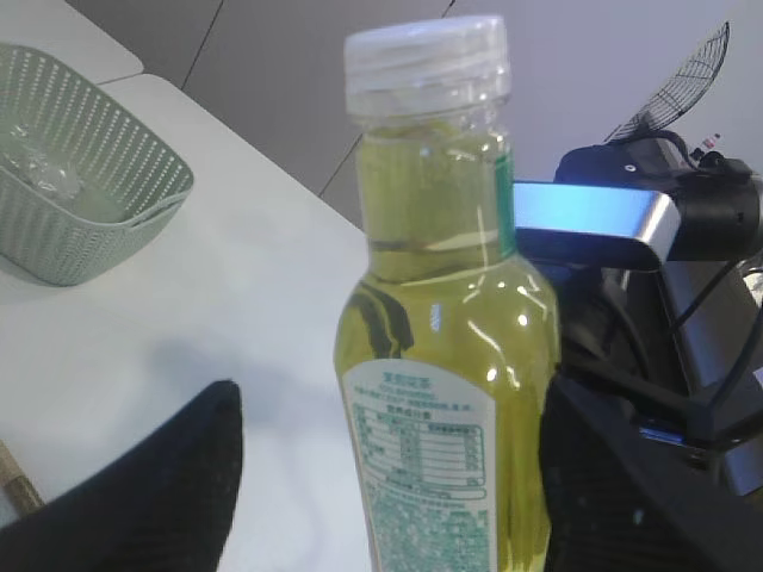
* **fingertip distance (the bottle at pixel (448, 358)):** 17 millimetres
